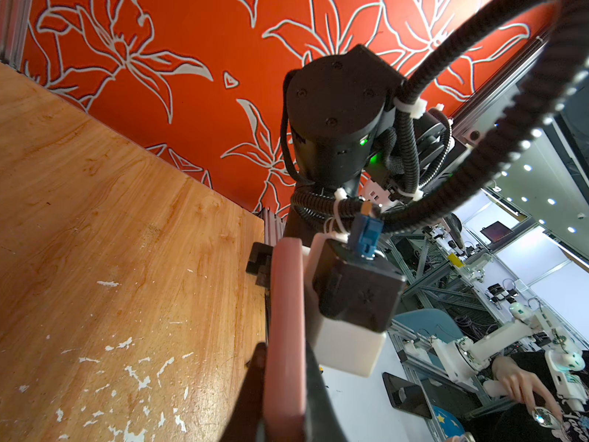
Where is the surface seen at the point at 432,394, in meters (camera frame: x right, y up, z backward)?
(0.442, -0.523, -0.856)

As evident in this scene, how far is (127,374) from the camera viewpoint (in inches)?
12.24

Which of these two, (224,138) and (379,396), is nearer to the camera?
(379,396)

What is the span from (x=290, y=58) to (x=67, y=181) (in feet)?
1.797

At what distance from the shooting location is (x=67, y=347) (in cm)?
28.5

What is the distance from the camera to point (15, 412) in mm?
231

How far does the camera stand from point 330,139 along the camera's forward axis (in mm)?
139

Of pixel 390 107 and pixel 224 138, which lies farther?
pixel 224 138

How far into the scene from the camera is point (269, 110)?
678 millimetres

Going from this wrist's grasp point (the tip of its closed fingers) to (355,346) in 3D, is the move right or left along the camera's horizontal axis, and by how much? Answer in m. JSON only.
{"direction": "right", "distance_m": 0.032}

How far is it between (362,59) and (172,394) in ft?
1.362

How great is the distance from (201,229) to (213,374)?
0.968 ft

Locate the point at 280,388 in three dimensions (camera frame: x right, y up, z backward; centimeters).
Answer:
(-0.4, -4.2, -6.8)

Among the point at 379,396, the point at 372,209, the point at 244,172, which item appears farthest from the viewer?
the point at 244,172

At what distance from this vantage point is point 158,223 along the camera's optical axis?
0.499 metres

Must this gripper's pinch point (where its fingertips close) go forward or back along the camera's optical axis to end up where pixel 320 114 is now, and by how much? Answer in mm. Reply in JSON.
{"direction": "forward", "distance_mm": 47}

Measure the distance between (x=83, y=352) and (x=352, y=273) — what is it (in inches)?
14.50

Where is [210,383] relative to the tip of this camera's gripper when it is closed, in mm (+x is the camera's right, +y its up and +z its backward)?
(-121, -182, -280)

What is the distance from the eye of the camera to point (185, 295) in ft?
1.435

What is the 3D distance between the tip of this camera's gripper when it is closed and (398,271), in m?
0.058

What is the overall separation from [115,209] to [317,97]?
46.9cm

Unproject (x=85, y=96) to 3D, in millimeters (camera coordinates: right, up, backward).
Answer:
(-547, 304, -599)

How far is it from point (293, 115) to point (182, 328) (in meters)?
0.383

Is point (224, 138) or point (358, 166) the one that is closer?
point (358, 166)

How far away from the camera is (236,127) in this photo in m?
0.693

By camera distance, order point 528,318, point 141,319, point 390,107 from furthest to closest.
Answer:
1. point 528,318
2. point 141,319
3. point 390,107

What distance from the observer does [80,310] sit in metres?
0.317
